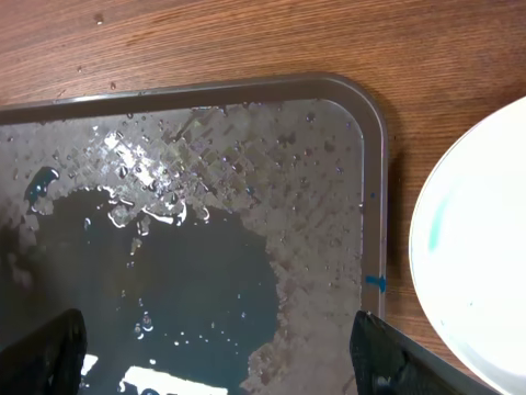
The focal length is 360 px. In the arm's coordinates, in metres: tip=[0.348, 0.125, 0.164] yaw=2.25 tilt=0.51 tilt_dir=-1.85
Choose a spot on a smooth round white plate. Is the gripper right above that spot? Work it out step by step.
Smooth round white plate: pixel (490, 237)
Where the gripper would land: (290, 242)
Gap right in the picture ≈ 0.120 m
Gap up in the picture ≈ 0.010 m
Picture right, in the arm's axes = (cos(yaw), sin(yaw)) = (cos(2.25), sin(2.25)) = (-0.628, 0.778)
Picture up, in the arm's axes = (-sin(yaw), cos(yaw)) = (-0.778, -0.628)
Move = gap right × picture right + gap up × picture up = 0.120 × (-0.628, 0.778) + 0.010 × (-0.778, -0.628) = (-0.083, 0.087) m
Goal = tip + move = (0.348, 0.125) + (-0.083, 0.087) = (0.265, 0.212) m
Distance to move = √((-0.083)² + 0.087²) = 0.120 m
Lined up (within 0.02 m)? 0.120 ≥ 0.02, so no
